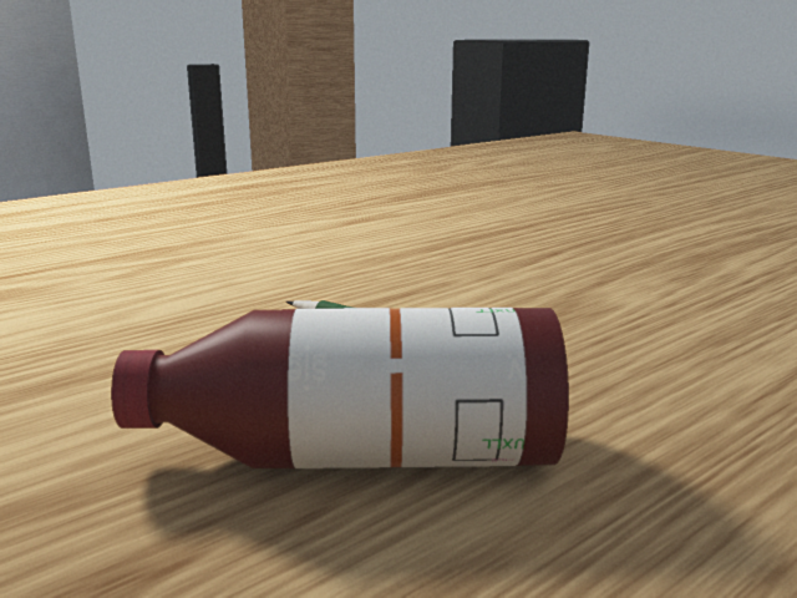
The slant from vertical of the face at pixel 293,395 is 20 degrees.
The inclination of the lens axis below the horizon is 20 degrees.
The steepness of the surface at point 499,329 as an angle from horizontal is 22 degrees.
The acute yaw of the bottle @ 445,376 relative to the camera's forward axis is 88 degrees.
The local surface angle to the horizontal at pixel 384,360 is 46 degrees.
